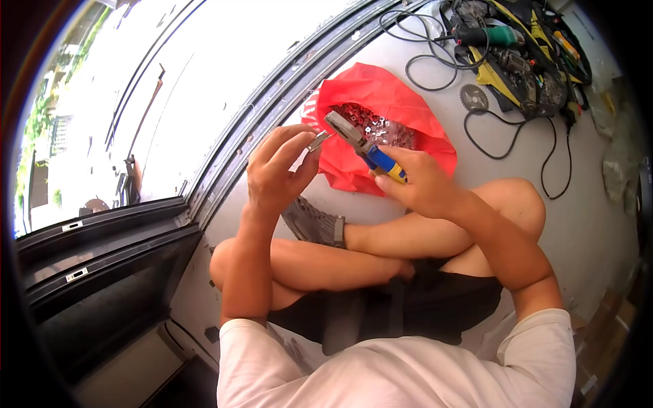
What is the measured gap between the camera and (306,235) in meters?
0.490

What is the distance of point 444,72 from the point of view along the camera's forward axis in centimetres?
44.9

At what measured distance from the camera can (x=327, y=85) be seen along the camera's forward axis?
1.345 ft

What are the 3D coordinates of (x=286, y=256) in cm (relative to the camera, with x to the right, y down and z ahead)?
(-9.7, 9.6, 41.6)

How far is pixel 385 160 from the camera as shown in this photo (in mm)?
256

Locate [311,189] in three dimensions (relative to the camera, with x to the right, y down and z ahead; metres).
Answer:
(-0.062, -0.056, 0.578)

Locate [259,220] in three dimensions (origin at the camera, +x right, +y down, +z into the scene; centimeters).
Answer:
(-10.5, 1.5, 28.2)

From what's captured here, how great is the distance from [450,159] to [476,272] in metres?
0.264

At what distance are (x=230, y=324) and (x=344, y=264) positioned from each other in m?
0.270

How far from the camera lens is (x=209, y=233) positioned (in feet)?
2.193

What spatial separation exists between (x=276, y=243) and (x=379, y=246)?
222 mm

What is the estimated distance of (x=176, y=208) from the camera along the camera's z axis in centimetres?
62.3

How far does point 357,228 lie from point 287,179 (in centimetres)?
26.0

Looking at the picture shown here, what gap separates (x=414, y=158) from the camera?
242mm

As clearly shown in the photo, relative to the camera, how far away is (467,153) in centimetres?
47.7

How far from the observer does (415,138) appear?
0.486m

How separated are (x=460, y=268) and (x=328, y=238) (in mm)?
303

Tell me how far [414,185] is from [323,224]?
11.45 inches
